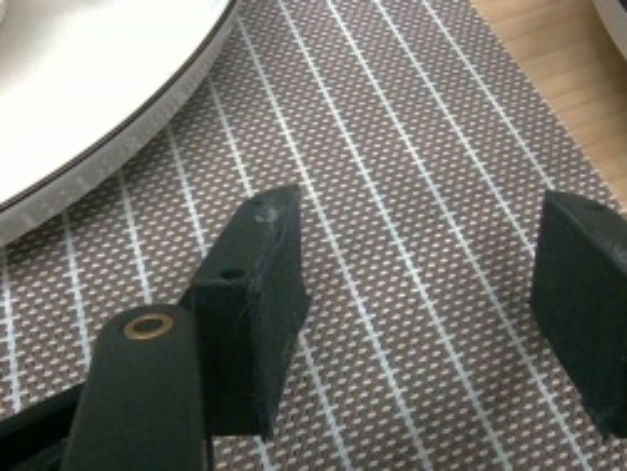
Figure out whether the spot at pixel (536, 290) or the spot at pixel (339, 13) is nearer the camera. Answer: spot at pixel (536, 290)
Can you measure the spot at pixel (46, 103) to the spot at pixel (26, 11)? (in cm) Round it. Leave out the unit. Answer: 3
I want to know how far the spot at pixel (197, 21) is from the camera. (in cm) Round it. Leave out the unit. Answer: 13
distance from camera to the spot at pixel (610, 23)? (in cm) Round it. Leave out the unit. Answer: 11
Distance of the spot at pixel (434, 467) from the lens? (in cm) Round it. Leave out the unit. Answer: 9
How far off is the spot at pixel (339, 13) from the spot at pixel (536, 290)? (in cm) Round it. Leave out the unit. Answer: 9
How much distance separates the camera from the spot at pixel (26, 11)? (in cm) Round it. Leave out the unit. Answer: 14
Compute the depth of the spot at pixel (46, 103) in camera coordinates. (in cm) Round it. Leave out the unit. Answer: 13
